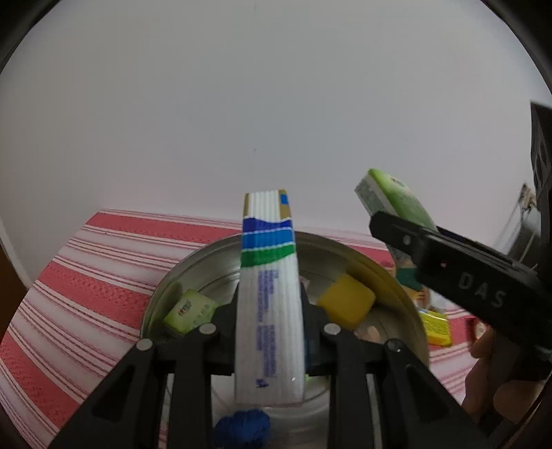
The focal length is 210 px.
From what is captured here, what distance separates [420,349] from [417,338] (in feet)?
0.042

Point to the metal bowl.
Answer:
(397, 287)

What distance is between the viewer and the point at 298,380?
64 mm

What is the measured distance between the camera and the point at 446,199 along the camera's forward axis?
0.343 m

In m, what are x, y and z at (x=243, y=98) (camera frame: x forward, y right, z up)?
(0.269, -0.044, 0.201)

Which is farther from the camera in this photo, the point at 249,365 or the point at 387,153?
the point at 387,153

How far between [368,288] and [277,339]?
0.623ft

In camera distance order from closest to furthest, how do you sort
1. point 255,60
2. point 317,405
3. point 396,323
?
point 317,405, point 396,323, point 255,60

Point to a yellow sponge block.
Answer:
(347,304)

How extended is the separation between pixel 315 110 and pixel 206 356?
325 millimetres

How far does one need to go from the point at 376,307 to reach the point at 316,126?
26.7 cm

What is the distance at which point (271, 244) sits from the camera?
0.105 metres

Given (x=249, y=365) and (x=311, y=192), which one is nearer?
(x=249, y=365)

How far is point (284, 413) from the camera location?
146mm

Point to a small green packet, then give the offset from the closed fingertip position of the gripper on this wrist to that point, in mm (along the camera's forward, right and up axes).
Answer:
[189, 311], offset (60, -82, -41)

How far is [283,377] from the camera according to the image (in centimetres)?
6.5

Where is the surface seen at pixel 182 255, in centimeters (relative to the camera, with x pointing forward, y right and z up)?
(30.3, -13.7, -3.2)

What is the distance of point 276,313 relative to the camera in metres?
0.082

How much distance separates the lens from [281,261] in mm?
98

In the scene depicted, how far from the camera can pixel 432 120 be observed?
26.0cm
